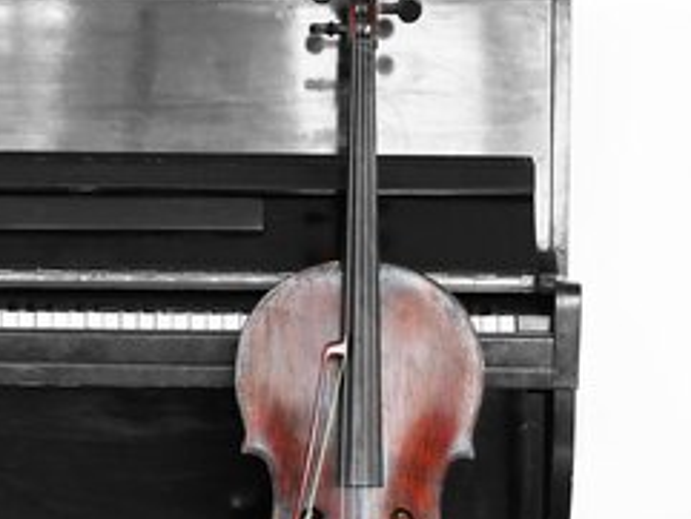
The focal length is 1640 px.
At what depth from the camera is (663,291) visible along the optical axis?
9.97 feet

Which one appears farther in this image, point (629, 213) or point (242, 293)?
point (629, 213)

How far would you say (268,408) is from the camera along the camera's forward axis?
7.08 ft

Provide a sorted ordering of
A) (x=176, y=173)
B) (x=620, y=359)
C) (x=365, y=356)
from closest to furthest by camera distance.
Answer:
(x=365, y=356) → (x=176, y=173) → (x=620, y=359)

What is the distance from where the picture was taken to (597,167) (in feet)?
9.93

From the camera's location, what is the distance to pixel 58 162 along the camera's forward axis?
262 centimetres

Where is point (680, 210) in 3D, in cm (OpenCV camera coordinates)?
(61, -9, 304)

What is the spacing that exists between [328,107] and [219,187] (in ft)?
0.91

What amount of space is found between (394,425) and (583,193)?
39.4 inches

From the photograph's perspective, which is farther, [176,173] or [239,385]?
[176,173]

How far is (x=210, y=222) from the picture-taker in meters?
2.50

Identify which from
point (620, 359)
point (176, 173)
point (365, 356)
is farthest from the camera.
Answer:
point (620, 359)

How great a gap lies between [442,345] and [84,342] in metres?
0.52

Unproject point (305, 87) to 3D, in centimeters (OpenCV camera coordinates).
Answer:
(-7, -28, 271)

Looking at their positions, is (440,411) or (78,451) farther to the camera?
(78,451)

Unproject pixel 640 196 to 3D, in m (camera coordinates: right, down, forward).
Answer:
(0.53, -0.11, 3.03)

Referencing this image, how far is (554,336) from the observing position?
7.67 feet

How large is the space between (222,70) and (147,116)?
145mm

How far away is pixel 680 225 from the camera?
3041 millimetres

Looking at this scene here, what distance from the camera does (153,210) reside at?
2500 millimetres

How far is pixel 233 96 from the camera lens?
107 inches

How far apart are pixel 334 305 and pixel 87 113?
28.8 inches

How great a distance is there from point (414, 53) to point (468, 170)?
23 cm
